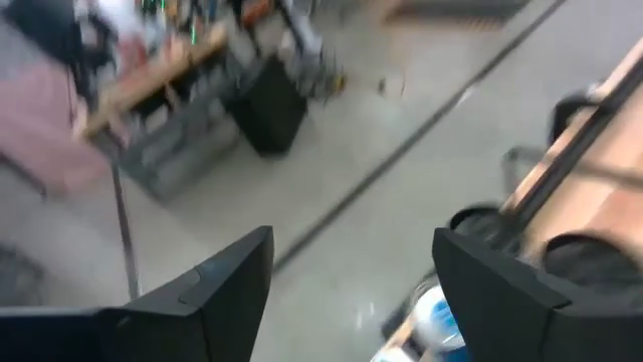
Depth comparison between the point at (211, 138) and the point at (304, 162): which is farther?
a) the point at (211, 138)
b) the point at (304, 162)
a) the point at (211, 138)

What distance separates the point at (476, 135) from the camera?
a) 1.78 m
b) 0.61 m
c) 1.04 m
a) 1.78 m

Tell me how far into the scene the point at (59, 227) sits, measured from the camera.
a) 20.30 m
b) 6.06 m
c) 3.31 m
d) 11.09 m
c) 3.31 m

